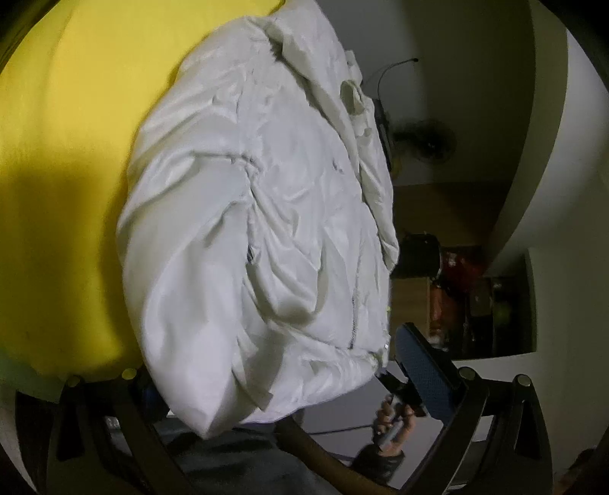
Q: For the spot at (187, 151) and the spot at (453, 330), which is farther from the camera?
A: The spot at (453, 330).
Q: How far apart are the spot at (197, 308) and the spot at (357, 307) in real space, point to point in meters?
A: 0.27 metres.
Q: From the camera, how far is the spot at (451, 304) in meters?
A: 1.85 metres.
Q: Of the spot at (357, 307) and the spot at (197, 308), which lies nearer to the camera?
A: The spot at (197, 308).
Q: What depth does the camera see the spot at (471, 291) at in meters?
A: 1.96 metres.
Q: Please tell me the depth of the spot at (418, 93) as seen from the camera. Use meters.
A: 1.45 metres.
